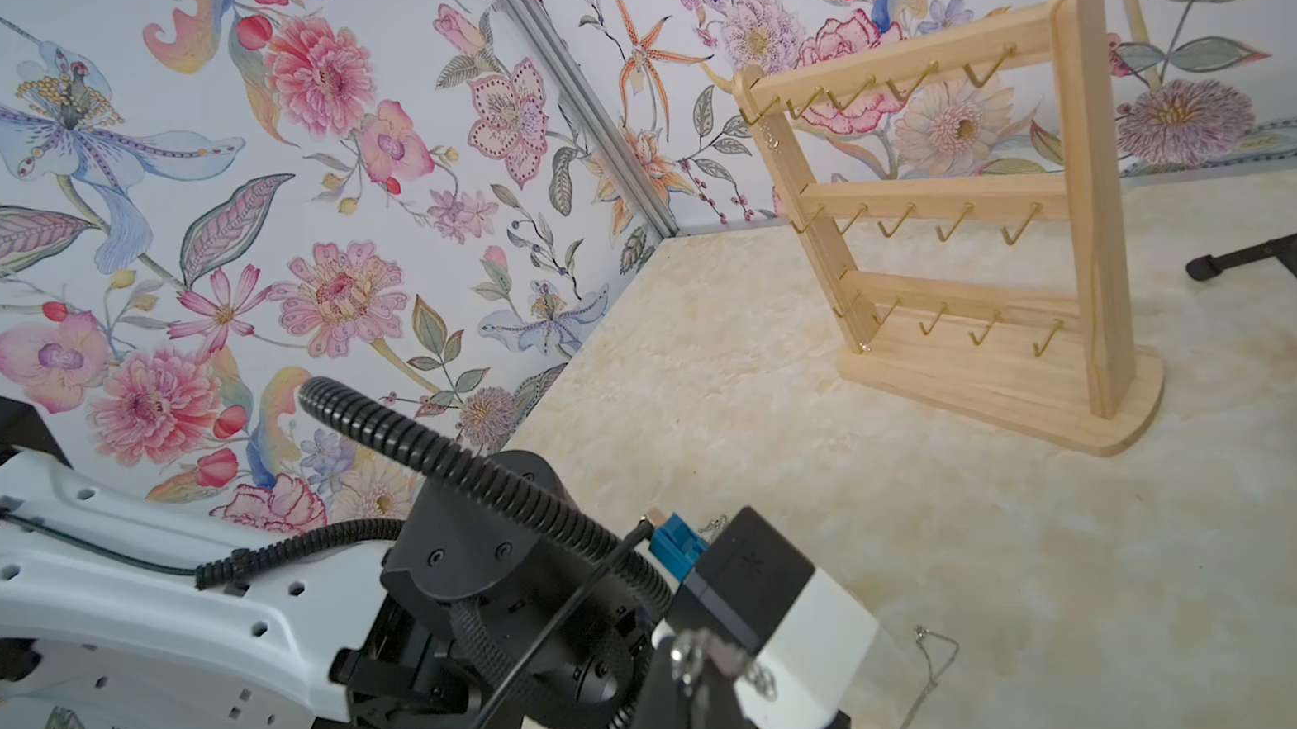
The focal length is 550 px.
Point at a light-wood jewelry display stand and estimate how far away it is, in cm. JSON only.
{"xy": [1071, 385], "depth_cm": 40.9}
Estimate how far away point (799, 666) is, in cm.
12.8
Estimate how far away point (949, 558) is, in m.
0.39
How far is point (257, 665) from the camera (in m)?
0.22
